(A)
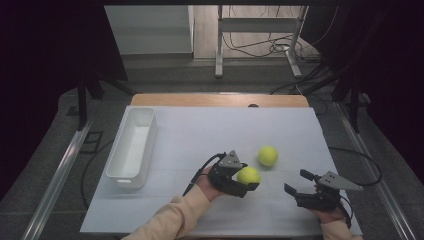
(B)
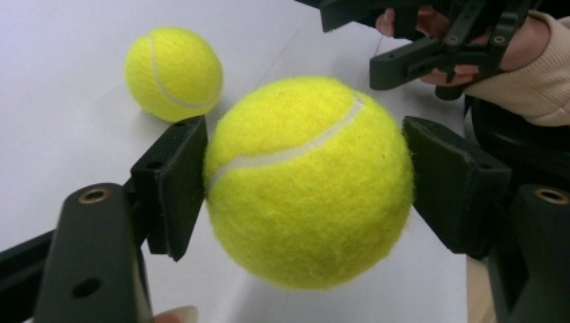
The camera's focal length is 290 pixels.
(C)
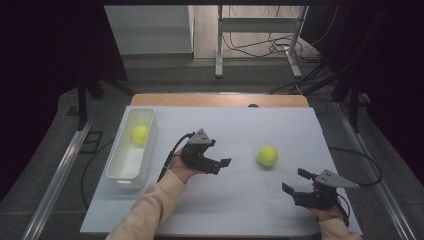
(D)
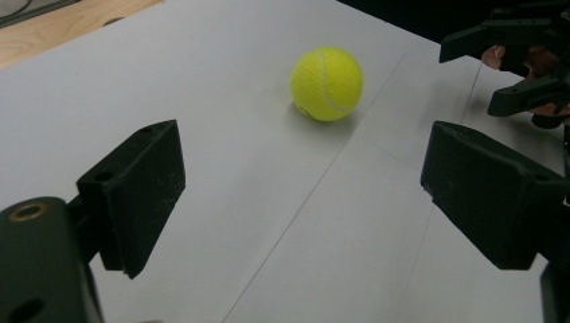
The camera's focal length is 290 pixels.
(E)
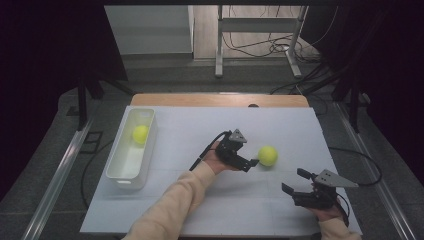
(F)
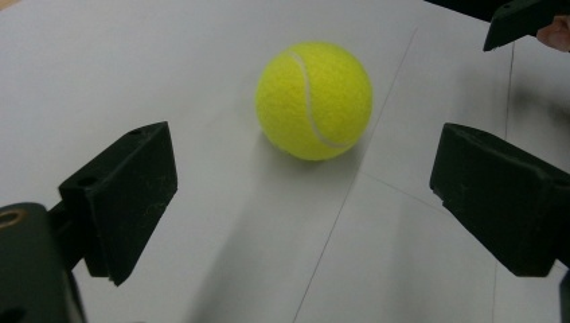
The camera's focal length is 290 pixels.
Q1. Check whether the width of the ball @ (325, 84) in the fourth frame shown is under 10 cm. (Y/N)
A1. Y

